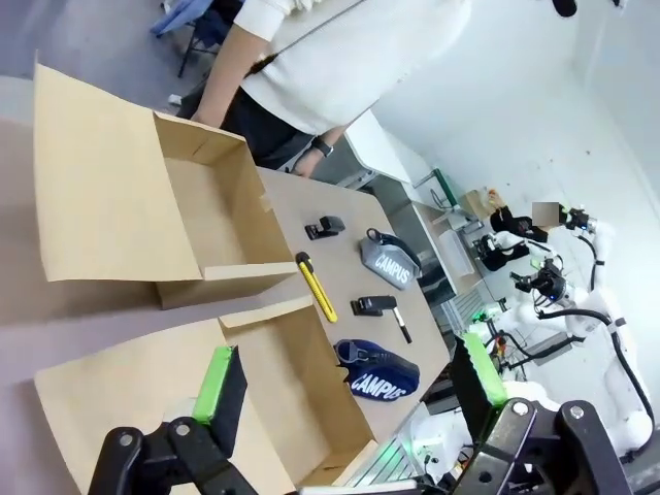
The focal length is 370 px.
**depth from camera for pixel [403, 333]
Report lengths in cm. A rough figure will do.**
93

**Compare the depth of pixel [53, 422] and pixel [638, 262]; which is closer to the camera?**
pixel [53, 422]

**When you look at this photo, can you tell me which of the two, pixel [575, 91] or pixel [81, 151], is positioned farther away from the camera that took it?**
pixel [575, 91]

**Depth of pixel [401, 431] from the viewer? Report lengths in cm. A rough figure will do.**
95

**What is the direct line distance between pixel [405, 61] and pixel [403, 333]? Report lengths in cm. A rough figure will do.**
66

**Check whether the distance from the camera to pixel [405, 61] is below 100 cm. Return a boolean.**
True

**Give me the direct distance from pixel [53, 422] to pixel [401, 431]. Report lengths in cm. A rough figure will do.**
92

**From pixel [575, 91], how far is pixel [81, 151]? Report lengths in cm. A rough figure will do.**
387

